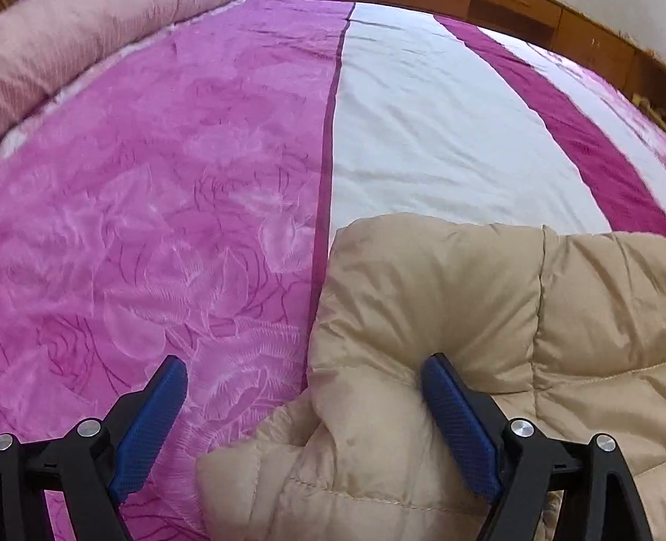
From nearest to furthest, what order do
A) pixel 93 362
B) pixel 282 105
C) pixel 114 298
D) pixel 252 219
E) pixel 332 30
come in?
pixel 93 362 < pixel 114 298 < pixel 252 219 < pixel 282 105 < pixel 332 30

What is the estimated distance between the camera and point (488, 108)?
0.354 m

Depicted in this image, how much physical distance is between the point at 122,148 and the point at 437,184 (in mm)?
281

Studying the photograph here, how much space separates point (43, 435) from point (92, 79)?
564mm

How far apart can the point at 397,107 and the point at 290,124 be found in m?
0.119

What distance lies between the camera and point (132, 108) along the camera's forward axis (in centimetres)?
30.5

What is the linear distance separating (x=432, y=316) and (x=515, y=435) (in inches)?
2.22

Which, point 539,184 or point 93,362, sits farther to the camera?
point 539,184

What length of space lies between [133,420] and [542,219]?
29.1 cm

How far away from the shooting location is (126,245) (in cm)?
18.7

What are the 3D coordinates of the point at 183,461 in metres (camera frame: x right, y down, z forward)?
(-0.064, 0.084, 0.119)

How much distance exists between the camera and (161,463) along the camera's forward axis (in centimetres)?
11.6

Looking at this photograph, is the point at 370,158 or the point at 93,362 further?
the point at 370,158

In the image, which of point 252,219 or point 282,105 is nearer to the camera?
point 252,219

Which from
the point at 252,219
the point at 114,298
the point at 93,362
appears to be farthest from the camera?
the point at 252,219

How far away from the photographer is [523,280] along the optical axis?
119 millimetres

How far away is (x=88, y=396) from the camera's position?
127 millimetres

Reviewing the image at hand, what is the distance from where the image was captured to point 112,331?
5.96 inches

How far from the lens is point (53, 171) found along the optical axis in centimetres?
23.3

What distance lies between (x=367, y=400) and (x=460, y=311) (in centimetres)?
4.8

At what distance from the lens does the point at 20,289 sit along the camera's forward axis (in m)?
0.154

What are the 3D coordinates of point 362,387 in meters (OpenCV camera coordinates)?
(0.010, 0.038, 0.103)

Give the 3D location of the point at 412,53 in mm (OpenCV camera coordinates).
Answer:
(145, -369, 474)
